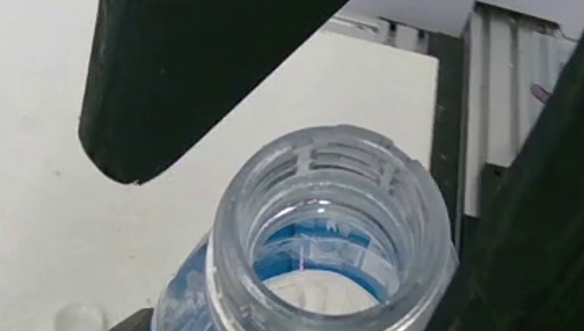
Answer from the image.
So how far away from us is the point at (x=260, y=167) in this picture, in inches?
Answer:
Looks like 4.5 in.
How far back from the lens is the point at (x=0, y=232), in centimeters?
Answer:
50.3 cm, roughly.
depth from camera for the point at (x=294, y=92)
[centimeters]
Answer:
62.5 cm from the camera.
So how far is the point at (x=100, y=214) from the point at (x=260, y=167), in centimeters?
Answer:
Roughly 43.0 cm.
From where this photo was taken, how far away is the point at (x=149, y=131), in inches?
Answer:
Estimated at 4.7 in.
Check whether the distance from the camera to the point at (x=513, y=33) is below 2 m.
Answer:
yes
